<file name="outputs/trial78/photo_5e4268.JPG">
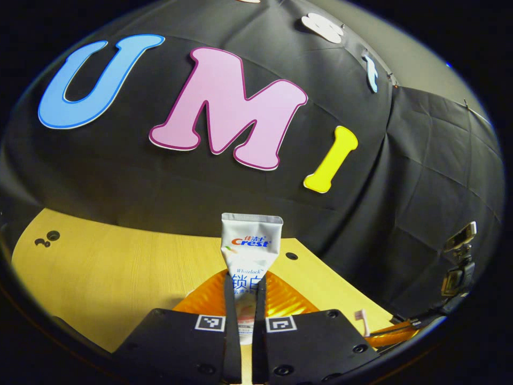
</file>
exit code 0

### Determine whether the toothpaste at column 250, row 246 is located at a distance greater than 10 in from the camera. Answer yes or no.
no

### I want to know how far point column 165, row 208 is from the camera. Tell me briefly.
About 17.6 in from the camera.

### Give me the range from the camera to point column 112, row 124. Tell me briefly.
About 10.0 in.

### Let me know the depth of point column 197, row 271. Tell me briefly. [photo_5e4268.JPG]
Depth: 15.3 in.

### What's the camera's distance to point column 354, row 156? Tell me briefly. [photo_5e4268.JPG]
Close to 24.9 in.

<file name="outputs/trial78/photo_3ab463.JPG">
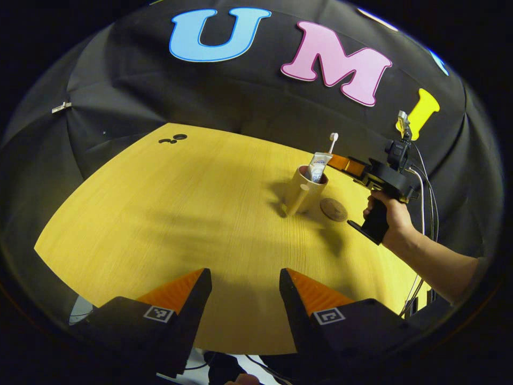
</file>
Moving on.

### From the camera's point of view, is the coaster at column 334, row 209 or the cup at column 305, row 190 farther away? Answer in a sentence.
The more distant is the coaster.

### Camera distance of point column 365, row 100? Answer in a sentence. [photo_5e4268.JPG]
The camera is 20.0 in from point column 365, row 100.

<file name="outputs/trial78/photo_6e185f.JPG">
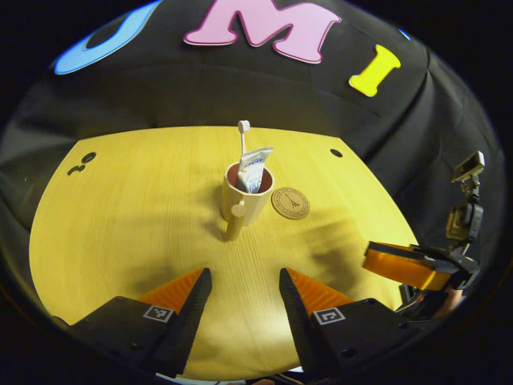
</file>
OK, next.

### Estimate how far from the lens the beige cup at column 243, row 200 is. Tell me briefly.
About 9.5 in from the camera.

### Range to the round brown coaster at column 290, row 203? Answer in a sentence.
That's 14.8 in.

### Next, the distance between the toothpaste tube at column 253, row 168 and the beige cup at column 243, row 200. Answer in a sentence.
My estimate is 2.2 in.

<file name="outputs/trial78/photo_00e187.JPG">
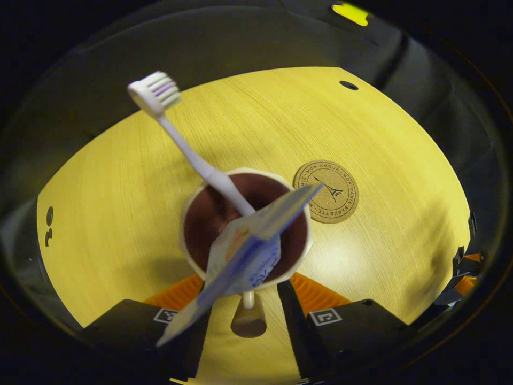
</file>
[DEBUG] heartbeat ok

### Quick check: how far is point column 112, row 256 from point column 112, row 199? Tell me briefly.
Around 4.0 in, point to point.

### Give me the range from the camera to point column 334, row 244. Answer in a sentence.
It's roughly 7.2 in from the lens.

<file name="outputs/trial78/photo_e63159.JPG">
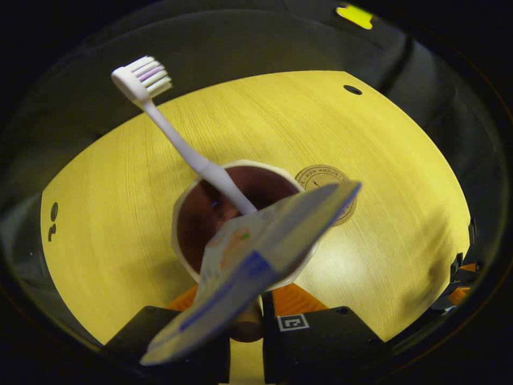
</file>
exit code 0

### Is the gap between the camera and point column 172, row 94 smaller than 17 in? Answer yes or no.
yes

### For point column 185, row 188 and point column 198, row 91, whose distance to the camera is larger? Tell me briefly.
point column 198, row 91

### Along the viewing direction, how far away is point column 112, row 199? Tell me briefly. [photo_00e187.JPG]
Maybe 7.6 in.

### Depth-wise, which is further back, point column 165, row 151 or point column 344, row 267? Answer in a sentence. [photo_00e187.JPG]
Point column 165, row 151 is more distant.

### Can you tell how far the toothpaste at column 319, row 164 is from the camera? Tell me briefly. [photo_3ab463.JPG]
12.7 in, roughly.

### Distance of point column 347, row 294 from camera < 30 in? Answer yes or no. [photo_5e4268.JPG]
yes

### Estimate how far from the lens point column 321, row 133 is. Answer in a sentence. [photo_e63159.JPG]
It's 9.9 in away.

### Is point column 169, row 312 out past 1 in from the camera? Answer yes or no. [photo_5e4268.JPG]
yes

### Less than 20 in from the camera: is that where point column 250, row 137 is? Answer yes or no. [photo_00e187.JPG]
yes

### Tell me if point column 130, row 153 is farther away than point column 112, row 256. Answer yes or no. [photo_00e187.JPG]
yes

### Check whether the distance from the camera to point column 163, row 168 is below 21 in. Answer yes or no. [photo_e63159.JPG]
yes

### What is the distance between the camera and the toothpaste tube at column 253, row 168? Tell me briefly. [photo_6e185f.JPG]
8.6 in.

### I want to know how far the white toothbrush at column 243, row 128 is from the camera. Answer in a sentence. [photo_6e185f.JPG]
It's roughly 9.4 in from the lens.

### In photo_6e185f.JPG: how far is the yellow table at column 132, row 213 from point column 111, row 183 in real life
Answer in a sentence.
I'd say 4.8 in.

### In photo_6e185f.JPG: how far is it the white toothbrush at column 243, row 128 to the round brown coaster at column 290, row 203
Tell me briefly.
About 8.4 in, straight-line.

